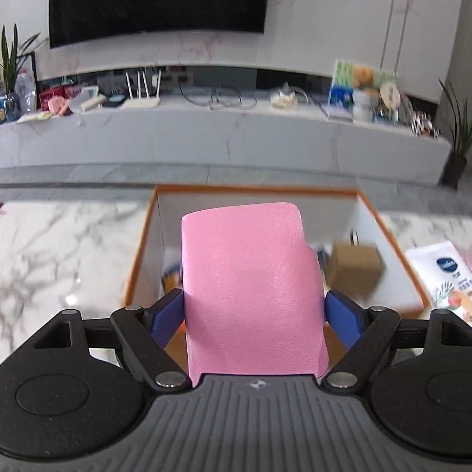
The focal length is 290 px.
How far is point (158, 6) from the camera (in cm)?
108.7
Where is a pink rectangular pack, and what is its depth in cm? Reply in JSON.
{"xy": [250, 266], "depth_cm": 15.2}
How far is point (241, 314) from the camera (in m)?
0.135
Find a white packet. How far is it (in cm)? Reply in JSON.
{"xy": [469, 299], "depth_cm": 14.0}
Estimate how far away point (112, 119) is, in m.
1.309
